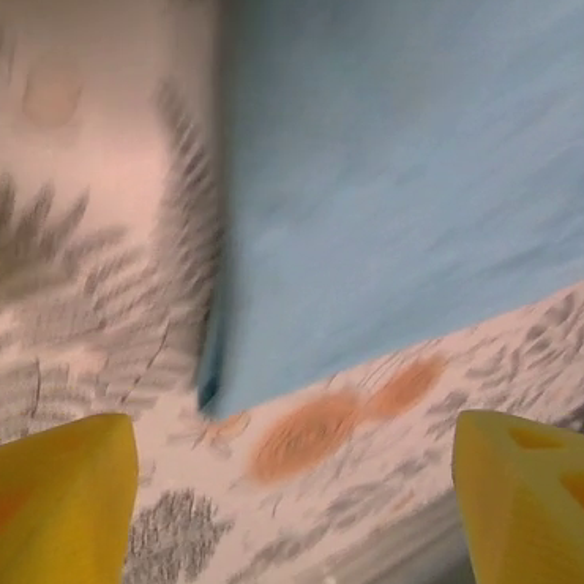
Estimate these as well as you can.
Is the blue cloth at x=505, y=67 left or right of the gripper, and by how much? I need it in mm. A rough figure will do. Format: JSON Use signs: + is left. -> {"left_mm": -43}
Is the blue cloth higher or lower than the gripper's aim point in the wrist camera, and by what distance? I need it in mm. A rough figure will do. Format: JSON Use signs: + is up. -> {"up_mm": 44}
